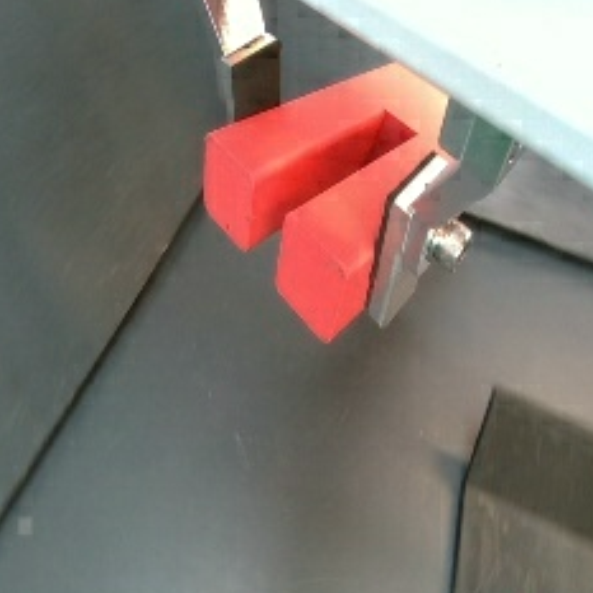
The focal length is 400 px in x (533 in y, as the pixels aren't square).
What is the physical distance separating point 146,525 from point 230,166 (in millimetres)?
140

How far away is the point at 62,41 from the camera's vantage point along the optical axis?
0.749 feet

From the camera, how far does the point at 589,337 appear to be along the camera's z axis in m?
0.254

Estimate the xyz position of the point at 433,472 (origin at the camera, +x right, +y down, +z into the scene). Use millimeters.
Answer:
(73, 70, 211)

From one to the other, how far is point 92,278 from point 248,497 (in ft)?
0.422

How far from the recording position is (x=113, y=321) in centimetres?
23.4

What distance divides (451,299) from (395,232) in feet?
0.552

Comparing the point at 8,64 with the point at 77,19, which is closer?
the point at 8,64

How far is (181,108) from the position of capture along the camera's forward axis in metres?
0.286

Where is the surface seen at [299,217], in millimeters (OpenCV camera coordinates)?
(1, -19, 127)

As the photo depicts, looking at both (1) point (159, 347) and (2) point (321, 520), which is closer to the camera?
(2) point (321, 520)

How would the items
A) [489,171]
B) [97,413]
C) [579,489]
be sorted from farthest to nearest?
[97,413] → [579,489] → [489,171]

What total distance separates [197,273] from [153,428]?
0.084m

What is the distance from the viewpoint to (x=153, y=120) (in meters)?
0.267

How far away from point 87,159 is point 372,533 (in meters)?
0.222

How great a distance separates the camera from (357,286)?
0.125m

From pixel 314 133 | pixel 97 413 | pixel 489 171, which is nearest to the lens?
pixel 489 171

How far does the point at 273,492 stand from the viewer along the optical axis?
203 millimetres

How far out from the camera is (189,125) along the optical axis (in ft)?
0.947

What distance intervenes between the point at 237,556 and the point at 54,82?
0.217 meters

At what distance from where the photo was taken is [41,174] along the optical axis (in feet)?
0.700

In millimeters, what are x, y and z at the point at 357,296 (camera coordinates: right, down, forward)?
(19, 0, 127)

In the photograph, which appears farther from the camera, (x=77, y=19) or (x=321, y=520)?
(x=77, y=19)
